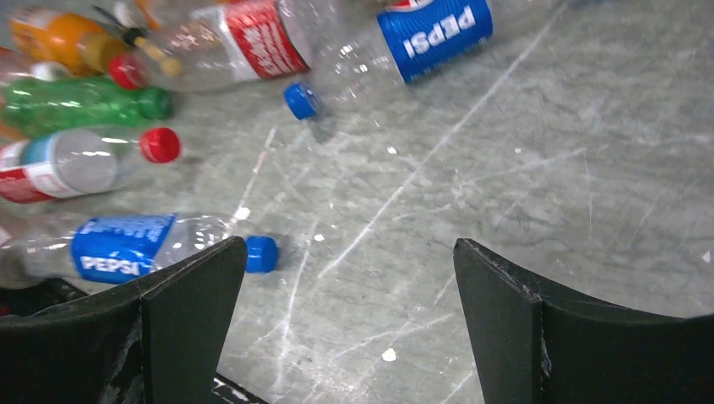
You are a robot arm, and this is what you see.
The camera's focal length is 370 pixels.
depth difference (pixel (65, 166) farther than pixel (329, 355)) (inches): 2
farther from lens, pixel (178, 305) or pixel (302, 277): pixel (302, 277)
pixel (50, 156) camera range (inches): 13
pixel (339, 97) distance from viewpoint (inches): 13
